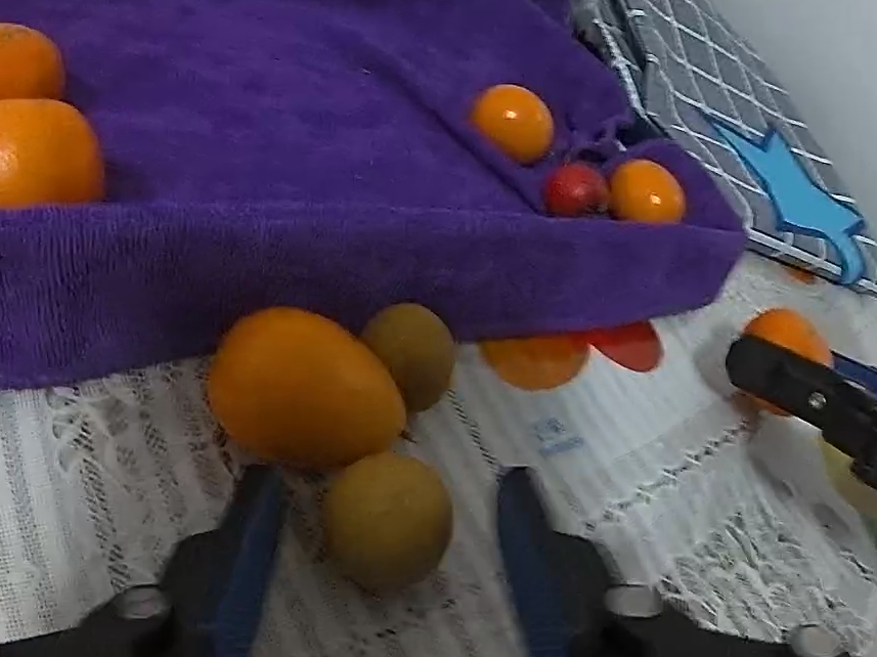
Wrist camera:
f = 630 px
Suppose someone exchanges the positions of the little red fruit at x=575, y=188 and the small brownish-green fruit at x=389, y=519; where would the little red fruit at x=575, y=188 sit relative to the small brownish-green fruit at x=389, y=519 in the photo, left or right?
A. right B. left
B.
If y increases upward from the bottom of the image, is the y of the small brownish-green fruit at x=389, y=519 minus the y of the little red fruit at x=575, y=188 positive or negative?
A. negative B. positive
A.
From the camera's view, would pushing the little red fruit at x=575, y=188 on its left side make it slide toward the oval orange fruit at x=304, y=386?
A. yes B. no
B.
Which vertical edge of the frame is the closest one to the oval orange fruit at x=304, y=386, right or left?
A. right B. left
B.
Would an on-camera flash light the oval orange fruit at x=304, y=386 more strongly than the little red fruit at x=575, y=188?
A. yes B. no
A.
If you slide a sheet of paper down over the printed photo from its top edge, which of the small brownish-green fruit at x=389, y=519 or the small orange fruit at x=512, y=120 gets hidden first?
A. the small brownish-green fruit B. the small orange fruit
B.
